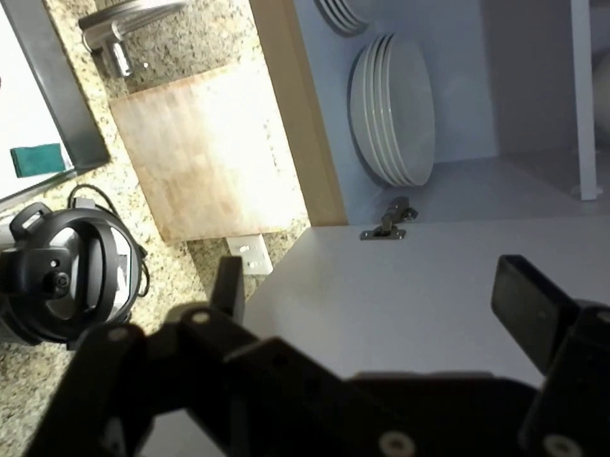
Query: What's the depth of the spot at pixel (349,122) in this frame?
Result: 709 millimeters.
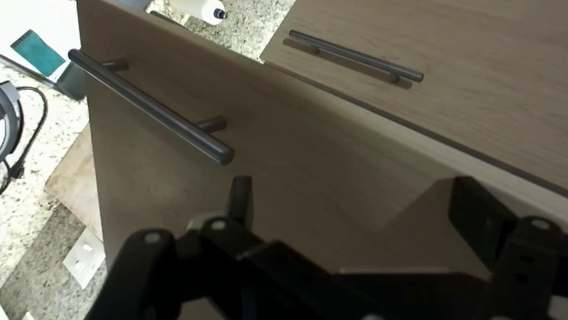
Query: What's the depth of the spot at pixel (231,211) in this frame?
Result: 126 millimeters.
